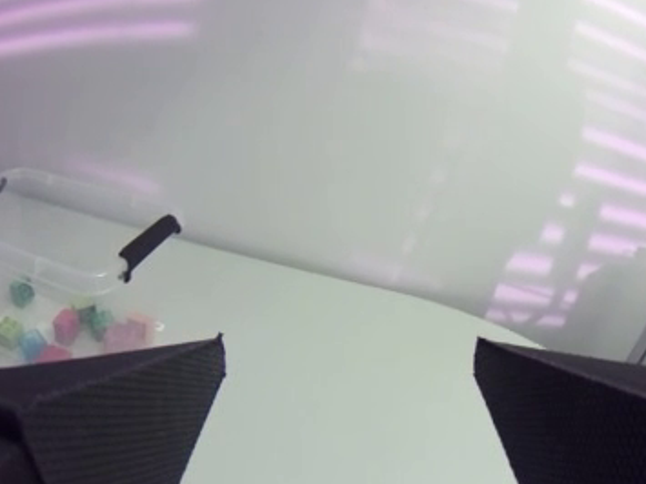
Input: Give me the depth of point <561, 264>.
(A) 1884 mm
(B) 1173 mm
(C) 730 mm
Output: C
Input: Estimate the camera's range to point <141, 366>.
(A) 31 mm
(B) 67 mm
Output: B
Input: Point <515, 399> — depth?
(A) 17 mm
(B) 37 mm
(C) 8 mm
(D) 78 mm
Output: D
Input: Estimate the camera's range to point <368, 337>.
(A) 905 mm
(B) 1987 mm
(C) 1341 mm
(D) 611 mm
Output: D
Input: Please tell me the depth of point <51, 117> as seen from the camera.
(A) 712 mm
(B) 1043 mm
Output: A
